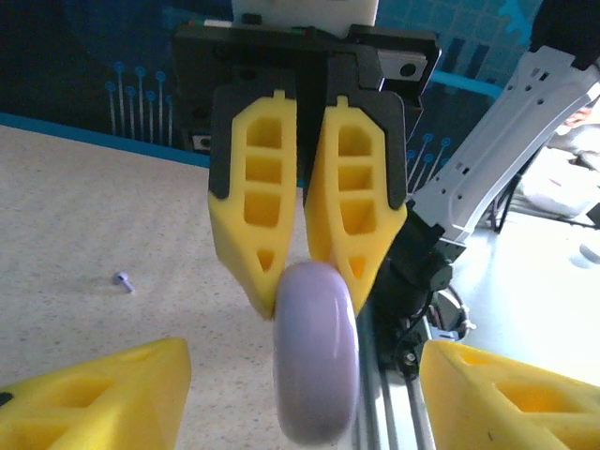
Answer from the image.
Of the point at (319, 27) and the point at (493, 108), which is a longer way from the camera?
Options: the point at (493, 108) | the point at (319, 27)

the point at (493, 108)

Range to the point at (200, 348)?
Options: 25.1 cm | 39.2 cm | 61.0 cm | 16.1 cm

39.2 cm

Estimate the distance between the camera and the point at (513, 106).
Options: 63.2 cm | 34.4 cm

34.4 cm

Measure the point at (372, 324) to the point at (200, 348), straight line.
Options: 21.4 cm | 51.7 cm | 33.3 cm

21.4 cm

